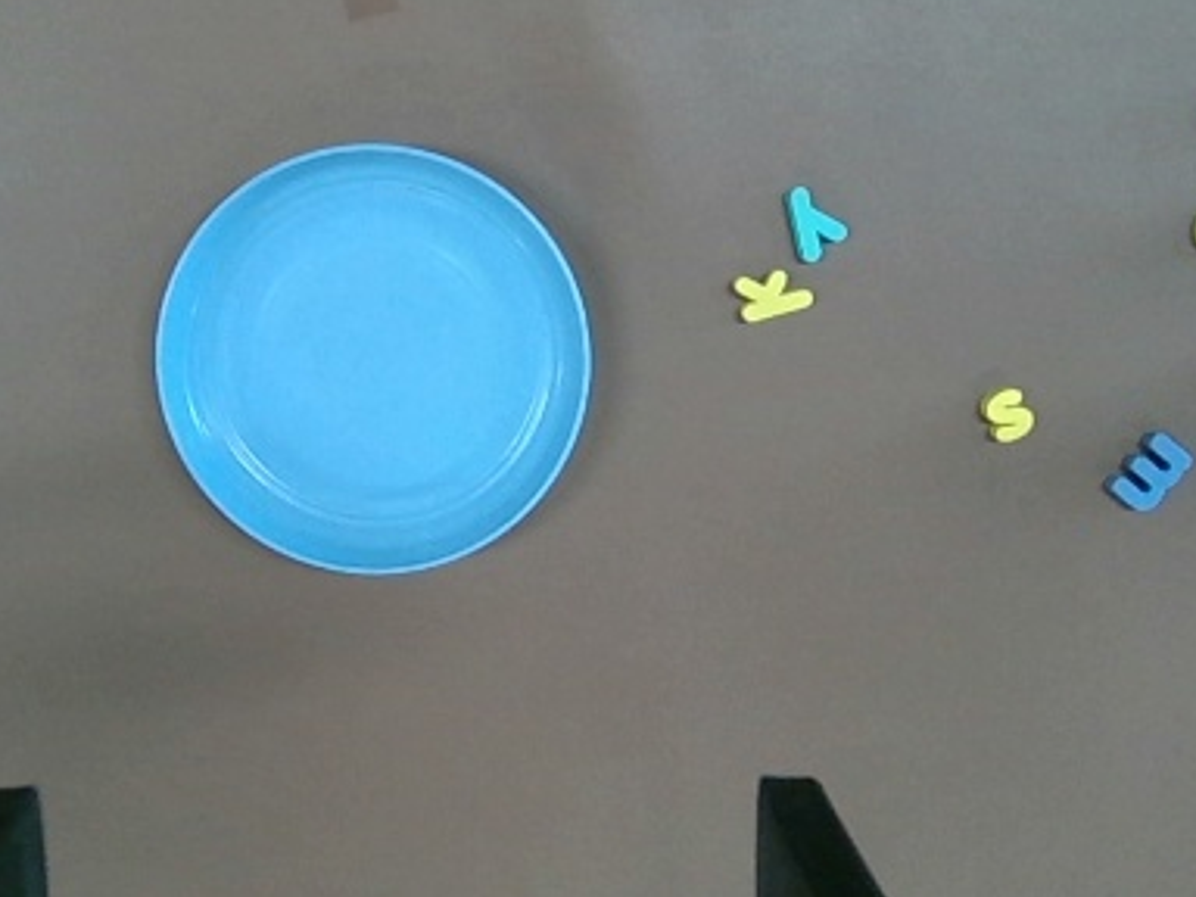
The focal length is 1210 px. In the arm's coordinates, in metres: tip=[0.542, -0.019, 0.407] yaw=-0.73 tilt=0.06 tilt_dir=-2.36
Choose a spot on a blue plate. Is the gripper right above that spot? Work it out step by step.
Blue plate: at (378, 359)
Spot straight below the gripper: (464, 354)
Error right in the picture ≈ -0.040 m
Error up in the picture ≈ -0.002 m
Picture right, in the arm's axes = (cos(yaw), sin(yaw)) = (cos(-0.73), sin(-0.73)) = (0.745, -0.667)
Picture up, in the arm's axes = (-sin(yaw), cos(yaw)) = (0.667, 0.745)
Move = error right · picture right + error up · picture up = -0.040 · (0.745, -0.667) + (-0.002) · (0.667, 0.745) = (-0.031, 0.025) m
New position = tip + move = (0.542, -0.019) + (-0.031, 0.025) = (0.511, 0.006) m
Length of the move = √((-0.031)² + 0.025²) = 0.040 m
Lined up (within 0.02 m)? 0.040 ≥ 0.02, so no
